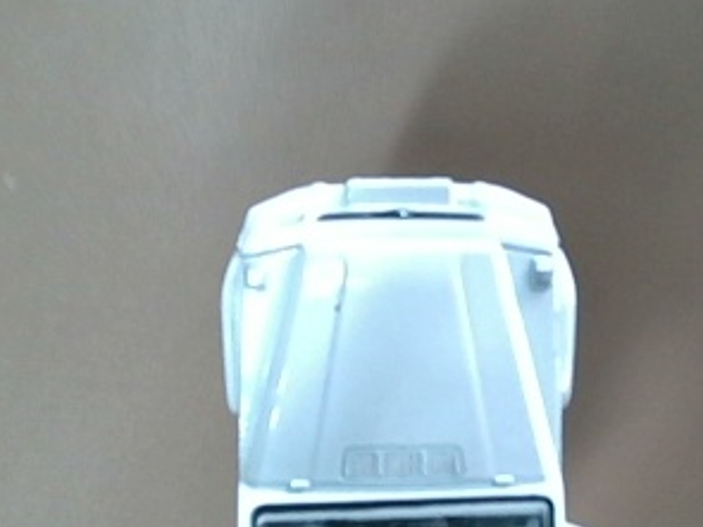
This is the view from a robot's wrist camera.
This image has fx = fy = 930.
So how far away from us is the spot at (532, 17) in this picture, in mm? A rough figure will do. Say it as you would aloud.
Two hundred fifty-seven millimetres

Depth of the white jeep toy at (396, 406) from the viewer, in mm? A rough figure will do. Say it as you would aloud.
One hundred twenty-four millimetres

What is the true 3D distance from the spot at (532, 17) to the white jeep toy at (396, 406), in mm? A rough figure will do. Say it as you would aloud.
One hundred sixty-six millimetres

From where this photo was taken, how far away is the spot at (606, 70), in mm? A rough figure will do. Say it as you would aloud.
Two hundred sixty millimetres

